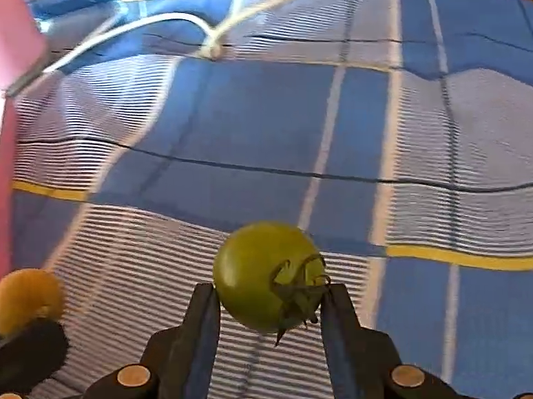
Planning a pinch grasp on the green tomato: how wide is it?
(A) 3.1 centimetres
(B) 1.5 centimetres
A

If I drew a straight line from the brown fruit @ column 26, row 300 to the green tomato @ column 264, row 276, how long would it be?
(A) 8.2 centimetres
(B) 14.9 centimetres
(C) 27.0 centimetres
(D) 48.8 centimetres
A

From where this photo was taken, how far away is the brown fruit?
(A) 6.2 centimetres
(B) 3.2 centimetres
(C) 12.1 centimetres
C

